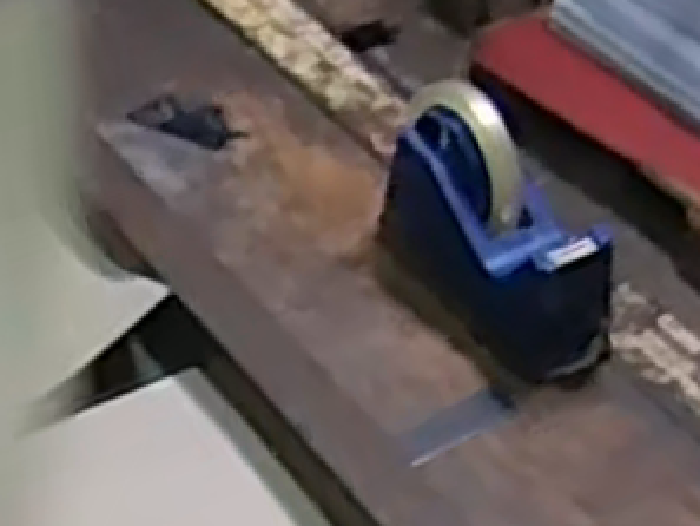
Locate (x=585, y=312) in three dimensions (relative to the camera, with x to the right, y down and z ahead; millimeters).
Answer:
(133, 28, 924)

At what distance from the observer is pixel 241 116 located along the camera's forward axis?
1105 mm

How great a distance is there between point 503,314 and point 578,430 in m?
0.076

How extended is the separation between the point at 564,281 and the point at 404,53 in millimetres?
1807

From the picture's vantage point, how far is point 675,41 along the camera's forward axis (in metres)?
2.363

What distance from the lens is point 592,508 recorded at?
838 millimetres

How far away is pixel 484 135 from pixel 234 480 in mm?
246

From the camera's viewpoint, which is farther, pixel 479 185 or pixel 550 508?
pixel 479 185

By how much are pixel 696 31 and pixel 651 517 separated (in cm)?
160.4

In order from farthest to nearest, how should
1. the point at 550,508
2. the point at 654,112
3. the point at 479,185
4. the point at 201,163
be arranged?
the point at 654,112, the point at 201,163, the point at 479,185, the point at 550,508

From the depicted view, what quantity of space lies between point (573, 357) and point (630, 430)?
0.171ft

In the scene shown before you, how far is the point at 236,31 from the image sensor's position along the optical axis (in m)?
1.214

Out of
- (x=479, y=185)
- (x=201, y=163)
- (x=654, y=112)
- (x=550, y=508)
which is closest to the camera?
(x=550, y=508)

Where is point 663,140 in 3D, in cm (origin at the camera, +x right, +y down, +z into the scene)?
(46.3, -18.1, 240.5)

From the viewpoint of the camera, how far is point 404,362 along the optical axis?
3.093 feet

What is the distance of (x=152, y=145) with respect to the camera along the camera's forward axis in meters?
1.063

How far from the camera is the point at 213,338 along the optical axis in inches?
34.31

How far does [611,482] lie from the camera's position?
85.9cm

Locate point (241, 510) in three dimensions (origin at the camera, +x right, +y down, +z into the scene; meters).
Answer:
(-0.055, 0.124, 0.831)

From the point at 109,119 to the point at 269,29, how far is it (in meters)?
0.172

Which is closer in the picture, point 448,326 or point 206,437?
point 206,437

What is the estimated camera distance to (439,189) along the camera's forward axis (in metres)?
0.948
